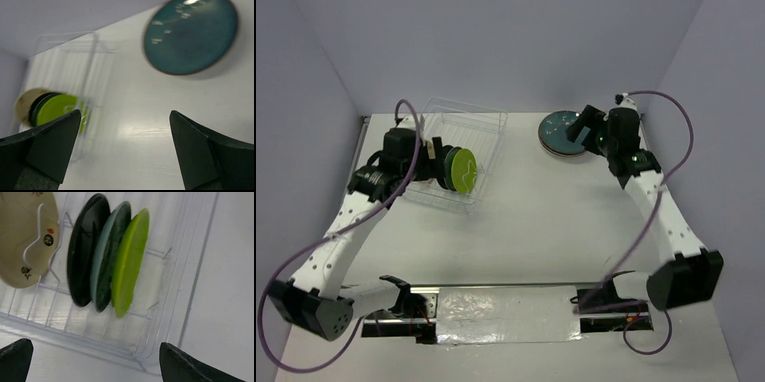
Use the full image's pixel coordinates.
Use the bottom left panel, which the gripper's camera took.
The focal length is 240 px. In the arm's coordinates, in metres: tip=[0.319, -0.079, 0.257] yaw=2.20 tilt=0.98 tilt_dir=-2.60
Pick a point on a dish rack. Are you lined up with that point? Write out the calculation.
Dish rack: at (166, 293)
Where the gripper would land if lowered vertically: (81, 343)
Error right in the image ~ 0.145 m
Error up in the image ~ 0.086 m
Image right, in the arm's axes = (cos(yaw), sin(yaw)) = (cos(2.20), sin(2.20)) = (-0.589, 0.808)
Image up, in the arm's axes = (-sin(yaw), cos(yaw)) = (-0.808, -0.589)
Move = error right * image right + error up * image up = 0.145 * (-0.589, 0.808) + 0.086 * (-0.808, -0.589) = (-0.155, 0.067) m
New position = tip + move = (0.319, -0.079) + (-0.155, 0.067) = (0.164, -0.012) m
Distance to move = sqrt((-0.155)**2 + 0.067**2) = 0.169 m
Lined up (within 0.02 m)? 0.169 >= 0.02, so no
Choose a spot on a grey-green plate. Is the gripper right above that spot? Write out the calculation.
Grey-green plate: at (107, 257)
Where the gripper would land if lowered vertically: (81, 343)
Error right in the image ~ 0.023 m
Error up in the image ~ 0.097 m
Image right, in the arm's axes = (cos(yaw), sin(yaw)) = (cos(2.20), sin(2.20)) = (-0.589, 0.808)
Image up, in the arm's axes = (-sin(yaw), cos(yaw)) = (-0.808, -0.589)
Move = error right * image right + error up * image up = 0.023 * (-0.589, 0.808) + 0.097 * (-0.808, -0.589) = (-0.092, -0.039) m
New position = tip + move = (0.319, -0.079) + (-0.092, -0.039) = (0.227, -0.118) m
Distance to move = sqrt((-0.092)**2 + (-0.039)**2) = 0.100 m
Lined up (within 0.02 m)? 0.100 >= 0.02, so no
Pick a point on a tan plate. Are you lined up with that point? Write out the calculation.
Tan plate: at (22, 230)
Where the gripper would land if lowered vertically: (81, 343)
Error right in the image ~ -0.085 m
Error up in the image ~ 0.152 m
Image right, in the arm's axes = (cos(yaw), sin(yaw)) = (cos(2.20), sin(2.20)) = (-0.589, 0.808)
Image up, in the arm's axes = (-sin(yaw), cos(yaw)) = (-0.808, -0.589)
Move = error right * image right + error up * image up = -0.085 * (-0.589, 0.808) + 0.152 * (-0.808, -0.589) = (-0.073, -0.158) m
New position = tip + move = (0.319, -0.079) + (-0.073, -0.158) = (0.246, -0.237) m
Distance to move = sqrt((-0.073)**2 + (-0.158)**2) = 0.174 m
Lined up (within 0.02 m)? 0.174 >= 0.02, so no
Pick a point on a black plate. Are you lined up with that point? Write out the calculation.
Black plate: at (86, 251)
Where the gripper would land if lowered vertically: (81, 343)
Error right in the image ~ -0.001 m
Error up in the image ~ 0.108 m
Image right, in the arm's axes = (cos(yaw), sin(yaw)) = (cos(2.20), sin(2.20)) = (-0.589, 0.808)
Image up, in the arm's axes = (-sin(yaw), cos(yaw)) = (-0.808, -0.589)
Move = error right * image right + error up * image up = -0.001 * (-0.589, 0.808) + 0.108 * (-0.808, -0.589) = (-0.087, -0.064) m
New position = tip + move = (0.319, -0.079) + (-0.087, -0.064) = (0.232, -0.143) m
Distance to move = sqrt((-0.087)**2 + (-0.064)**2) = 0.108 m
Lined up (within 0.02 m)? 0.108 >= 0.02, so no
